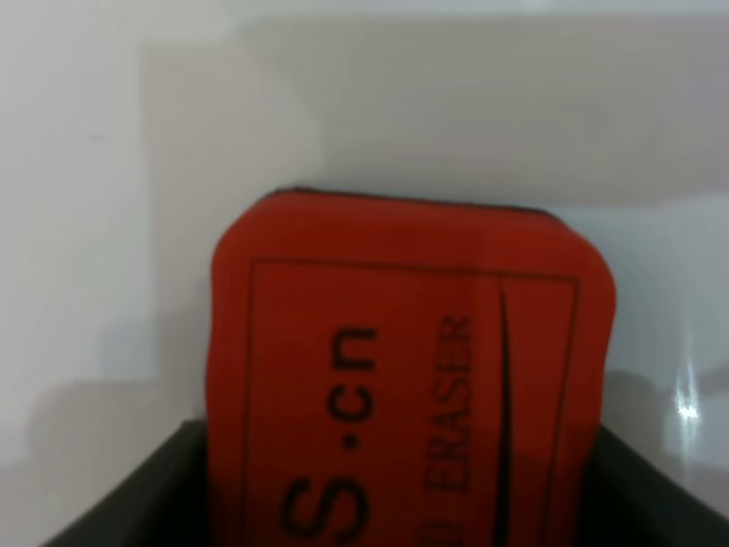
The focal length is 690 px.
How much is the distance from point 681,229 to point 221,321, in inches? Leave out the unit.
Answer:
2.9
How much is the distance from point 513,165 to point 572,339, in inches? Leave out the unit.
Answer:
1.2
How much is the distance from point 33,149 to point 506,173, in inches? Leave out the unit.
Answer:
3.0
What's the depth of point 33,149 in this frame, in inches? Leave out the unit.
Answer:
4.4
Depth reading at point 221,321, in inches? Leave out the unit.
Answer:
3.7
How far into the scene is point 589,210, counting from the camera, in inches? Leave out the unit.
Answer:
4.5
